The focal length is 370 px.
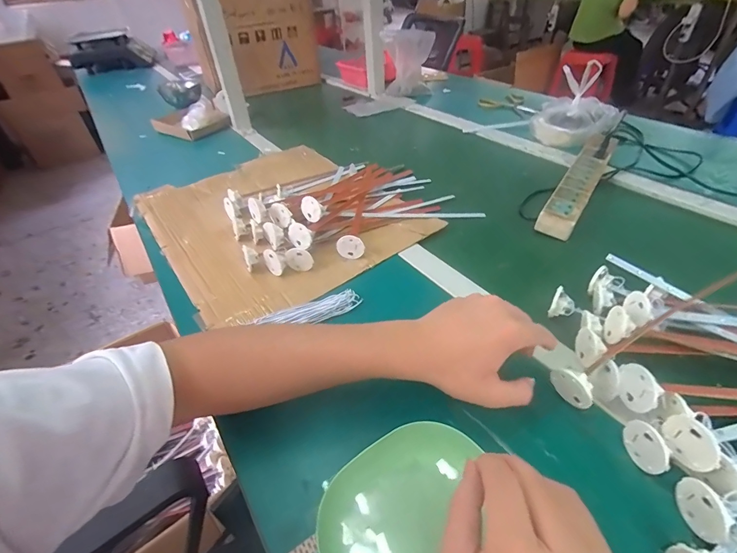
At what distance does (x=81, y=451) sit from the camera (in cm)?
25.0

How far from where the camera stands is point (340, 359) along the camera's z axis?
315 millimetres

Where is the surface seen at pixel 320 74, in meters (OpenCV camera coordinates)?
(-0.185, -0.781, 1.434)

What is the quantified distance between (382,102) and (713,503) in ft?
3.923

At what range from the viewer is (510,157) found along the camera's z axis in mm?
821

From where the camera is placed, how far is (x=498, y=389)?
31.0 centimetres

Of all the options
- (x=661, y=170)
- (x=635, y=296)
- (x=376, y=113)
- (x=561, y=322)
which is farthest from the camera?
(x=376, y=113)

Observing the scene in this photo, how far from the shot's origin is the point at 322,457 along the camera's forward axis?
1.098 feet

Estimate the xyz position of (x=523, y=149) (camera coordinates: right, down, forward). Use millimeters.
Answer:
(343, -282, 821)

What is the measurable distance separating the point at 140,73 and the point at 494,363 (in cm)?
223.6

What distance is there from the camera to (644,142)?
31.32 inches

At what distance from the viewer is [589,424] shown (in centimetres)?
33.3

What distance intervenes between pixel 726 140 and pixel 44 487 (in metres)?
1.160

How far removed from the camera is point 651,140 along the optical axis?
31.68 inches

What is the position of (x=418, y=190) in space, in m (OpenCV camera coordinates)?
(0.092, -0.160, 0.688)

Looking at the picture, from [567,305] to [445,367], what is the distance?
202mm

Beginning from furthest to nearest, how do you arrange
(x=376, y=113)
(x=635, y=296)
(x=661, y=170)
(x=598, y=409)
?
(x=376, y=113) > (x=661, y=170) > (x=635, y=296) > (x=598, y=409)

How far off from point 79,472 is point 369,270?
0.360 metres

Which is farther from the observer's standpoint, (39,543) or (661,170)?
(661,170)

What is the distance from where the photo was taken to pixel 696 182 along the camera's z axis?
0.656 metres

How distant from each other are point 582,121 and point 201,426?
1.123 m

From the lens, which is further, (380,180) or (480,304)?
(380,180)

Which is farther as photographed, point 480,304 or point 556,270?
point 556,270
